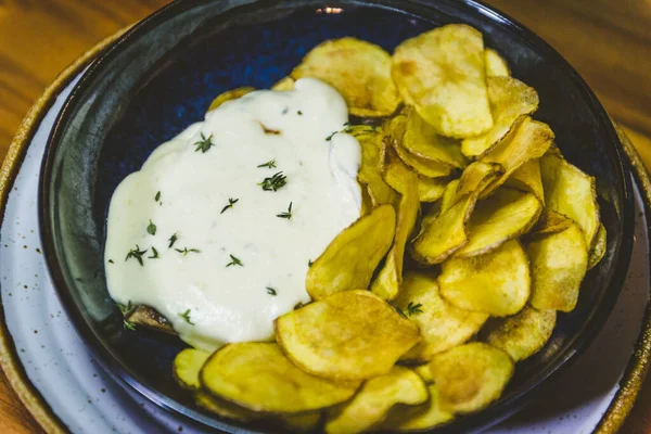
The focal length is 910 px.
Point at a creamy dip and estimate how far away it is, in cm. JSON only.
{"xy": [232, 215], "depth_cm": 37.3}
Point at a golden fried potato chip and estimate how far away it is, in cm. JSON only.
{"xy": [268, 381], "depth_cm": 31.7}
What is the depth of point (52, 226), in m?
0.346
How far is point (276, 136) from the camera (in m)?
0.395
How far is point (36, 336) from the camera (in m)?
0.351
